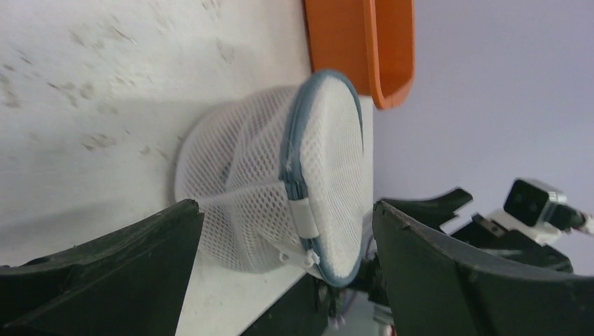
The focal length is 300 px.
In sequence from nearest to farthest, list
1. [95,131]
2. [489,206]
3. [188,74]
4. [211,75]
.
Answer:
[95,131] < [188,74] < [211,75] < [489,206]

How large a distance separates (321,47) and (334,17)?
4.3cm

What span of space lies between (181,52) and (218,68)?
44 mm

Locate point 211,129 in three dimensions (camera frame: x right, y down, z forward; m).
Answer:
(-0.064, -0.032, 0.230)

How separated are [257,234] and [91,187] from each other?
0.11 metres

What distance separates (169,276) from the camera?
4.42 inches

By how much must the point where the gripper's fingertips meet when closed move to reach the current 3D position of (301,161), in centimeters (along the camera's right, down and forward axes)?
(0.8, -2.3, 1.5)

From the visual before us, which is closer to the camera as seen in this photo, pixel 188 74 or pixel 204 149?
pixel 204 149

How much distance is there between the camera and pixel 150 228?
0.10 metres

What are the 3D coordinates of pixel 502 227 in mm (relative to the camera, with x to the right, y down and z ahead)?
(217, 59, 313)

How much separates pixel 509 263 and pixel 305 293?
437 millimetres

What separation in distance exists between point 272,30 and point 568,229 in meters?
0.38

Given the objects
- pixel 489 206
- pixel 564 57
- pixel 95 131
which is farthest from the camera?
pixel 489 206

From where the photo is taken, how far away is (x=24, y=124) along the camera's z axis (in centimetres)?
16.6

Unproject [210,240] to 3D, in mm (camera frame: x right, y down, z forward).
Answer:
(-62, 50, 222)

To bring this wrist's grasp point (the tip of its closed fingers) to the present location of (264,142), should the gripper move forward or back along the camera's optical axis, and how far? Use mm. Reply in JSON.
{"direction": "forward", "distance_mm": 34}

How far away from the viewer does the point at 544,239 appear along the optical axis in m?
0.30

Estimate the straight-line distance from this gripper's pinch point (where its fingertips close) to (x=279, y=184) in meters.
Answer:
0.02

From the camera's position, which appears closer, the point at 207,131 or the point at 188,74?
the point at 207,131

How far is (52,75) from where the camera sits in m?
0.18

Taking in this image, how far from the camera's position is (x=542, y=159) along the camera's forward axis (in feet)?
2.06

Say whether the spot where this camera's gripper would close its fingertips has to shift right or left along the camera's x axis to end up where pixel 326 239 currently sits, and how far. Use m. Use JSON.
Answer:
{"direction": "right", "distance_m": 0.024}

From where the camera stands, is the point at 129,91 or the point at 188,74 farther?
the point at 188,74

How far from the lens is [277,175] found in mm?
170

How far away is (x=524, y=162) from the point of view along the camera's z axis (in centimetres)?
64.5

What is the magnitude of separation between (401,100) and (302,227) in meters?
0.41

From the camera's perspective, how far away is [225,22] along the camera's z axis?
0.30 m
